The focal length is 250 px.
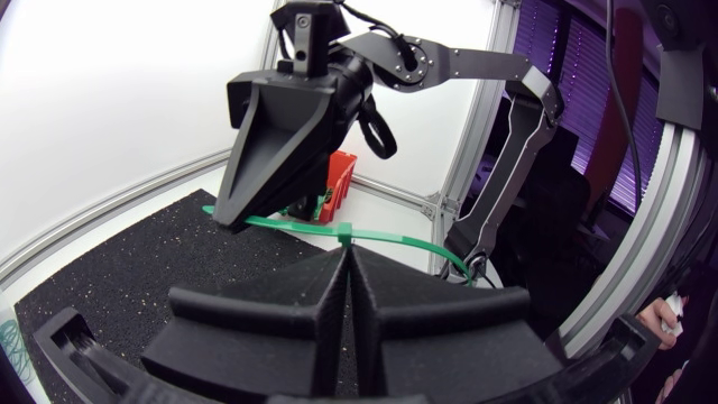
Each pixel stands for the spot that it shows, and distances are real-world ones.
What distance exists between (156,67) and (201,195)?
35.0cm

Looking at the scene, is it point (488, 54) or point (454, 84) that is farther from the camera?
point (454, 84)

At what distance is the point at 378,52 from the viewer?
0.671 ft

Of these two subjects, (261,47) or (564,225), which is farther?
(564,225)

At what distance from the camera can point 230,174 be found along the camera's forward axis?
0.107 metres

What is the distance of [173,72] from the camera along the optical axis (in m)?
0.497

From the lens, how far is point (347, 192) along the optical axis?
76.1cm

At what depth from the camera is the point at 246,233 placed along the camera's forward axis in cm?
49.3

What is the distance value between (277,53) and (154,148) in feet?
1.759

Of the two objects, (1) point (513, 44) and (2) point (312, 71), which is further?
(1) point (513, 44)

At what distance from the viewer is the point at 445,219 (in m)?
0.712

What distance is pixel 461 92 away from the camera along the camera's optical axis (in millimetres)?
668

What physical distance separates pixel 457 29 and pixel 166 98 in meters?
0.831

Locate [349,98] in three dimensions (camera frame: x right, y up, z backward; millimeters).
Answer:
(1, 61, -175)

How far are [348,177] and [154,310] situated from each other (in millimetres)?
560

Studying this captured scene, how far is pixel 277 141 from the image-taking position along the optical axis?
0.428 ft

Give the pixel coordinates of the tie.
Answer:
(392, 238)

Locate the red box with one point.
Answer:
(340, 178)

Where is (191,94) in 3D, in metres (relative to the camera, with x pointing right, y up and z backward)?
(-0.444, 0.249, -0.589)
